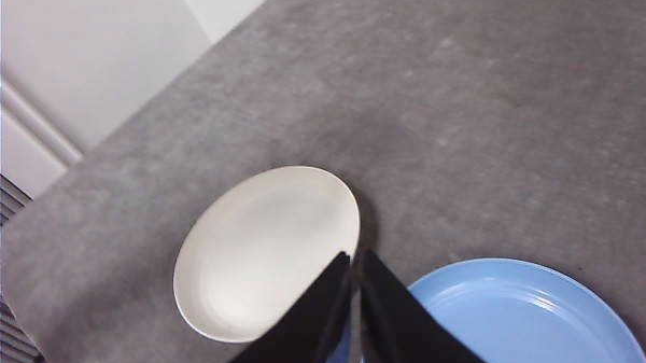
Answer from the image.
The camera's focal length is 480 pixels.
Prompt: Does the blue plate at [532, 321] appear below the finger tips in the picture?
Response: Yes.

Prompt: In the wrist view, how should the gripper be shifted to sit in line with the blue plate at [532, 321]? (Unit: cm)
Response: Correction is 13.7 cm to the right and 18.5 cm down.

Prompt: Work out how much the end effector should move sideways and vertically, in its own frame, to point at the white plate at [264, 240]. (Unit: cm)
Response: The in-plane displacement from the gripper axis to the white plate at [264, 240] amounts to 9.5 cm to the left and 20.7 cm down.

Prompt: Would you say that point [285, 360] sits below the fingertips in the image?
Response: Yes.

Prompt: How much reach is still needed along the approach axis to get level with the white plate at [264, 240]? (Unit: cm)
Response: About 34.7 cm along the axis.

